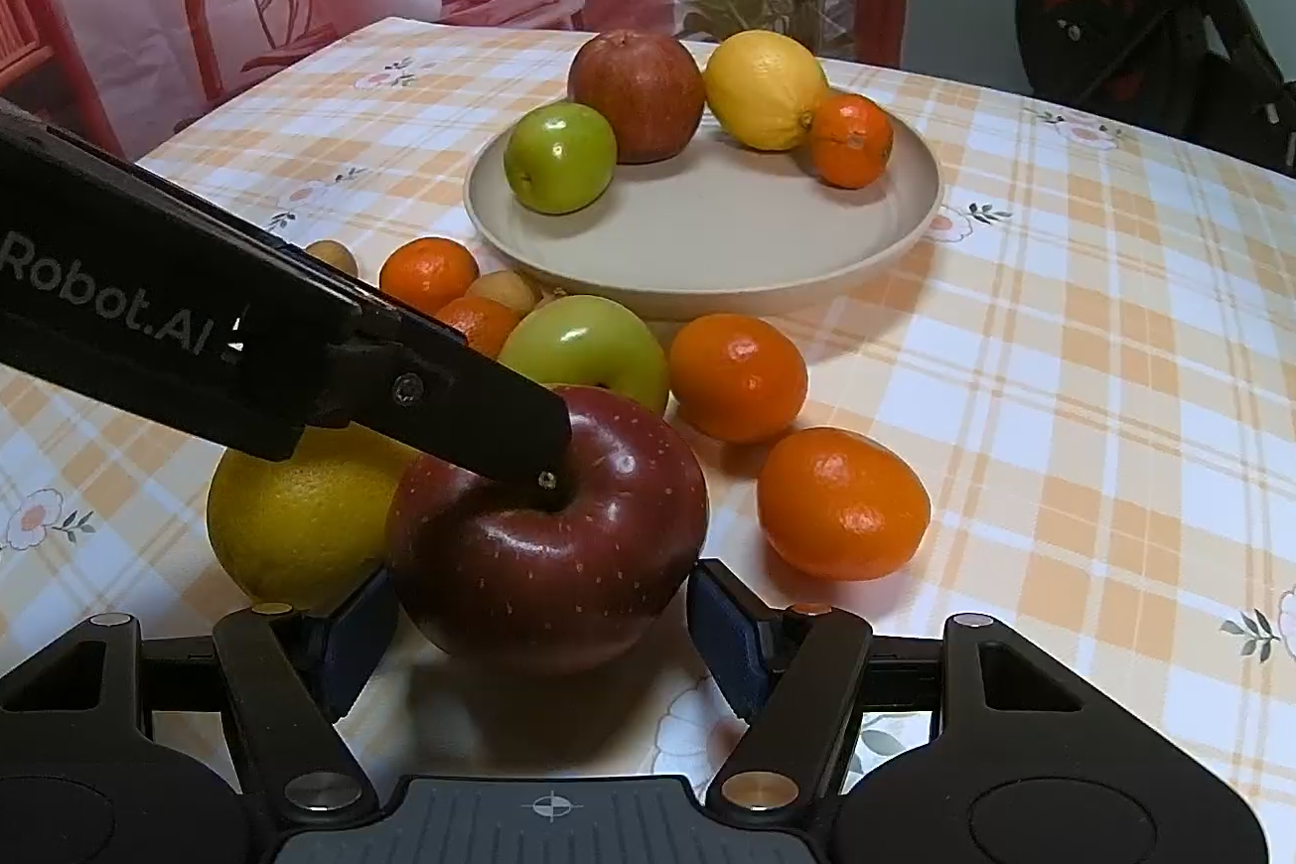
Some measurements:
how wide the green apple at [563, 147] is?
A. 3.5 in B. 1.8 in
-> B
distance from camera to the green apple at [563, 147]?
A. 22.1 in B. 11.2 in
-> B
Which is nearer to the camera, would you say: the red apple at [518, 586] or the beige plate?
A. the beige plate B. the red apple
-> B
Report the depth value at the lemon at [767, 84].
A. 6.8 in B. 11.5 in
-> B
